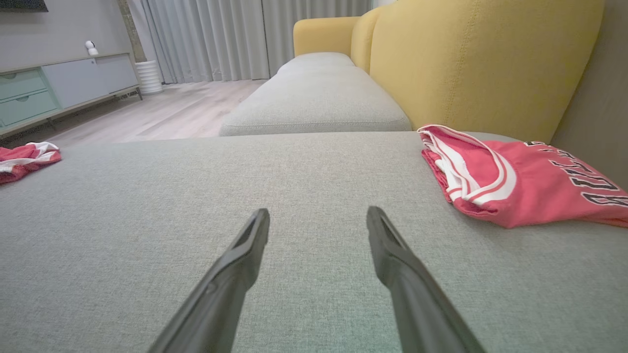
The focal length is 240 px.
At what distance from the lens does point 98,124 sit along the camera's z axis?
2.001 m

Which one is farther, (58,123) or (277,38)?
(277,38)

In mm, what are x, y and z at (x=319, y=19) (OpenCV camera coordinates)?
(52, -1879, 2529)

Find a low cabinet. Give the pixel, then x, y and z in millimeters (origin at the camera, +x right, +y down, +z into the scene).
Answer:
[59,88], at (-2047, -869, 1830)

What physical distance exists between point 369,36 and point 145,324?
1.786 metres

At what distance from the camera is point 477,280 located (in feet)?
0.602

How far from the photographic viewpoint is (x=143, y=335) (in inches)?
6.42

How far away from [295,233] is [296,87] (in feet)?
2.644

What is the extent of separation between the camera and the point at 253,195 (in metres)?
0.271

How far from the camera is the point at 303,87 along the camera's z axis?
88.8 centimetres

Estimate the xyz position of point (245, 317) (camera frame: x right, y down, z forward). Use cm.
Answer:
(-4.9, 8.6, 17.0)

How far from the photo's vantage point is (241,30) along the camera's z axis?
3269mm

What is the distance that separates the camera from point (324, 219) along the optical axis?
0.238m

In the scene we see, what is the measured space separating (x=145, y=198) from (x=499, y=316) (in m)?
0.356

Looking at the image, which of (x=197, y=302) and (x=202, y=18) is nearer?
(x=197, y=302)

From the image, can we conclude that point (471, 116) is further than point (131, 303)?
Yes

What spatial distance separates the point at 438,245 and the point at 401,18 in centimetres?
98.4

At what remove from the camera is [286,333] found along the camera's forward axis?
16.1 centimetres
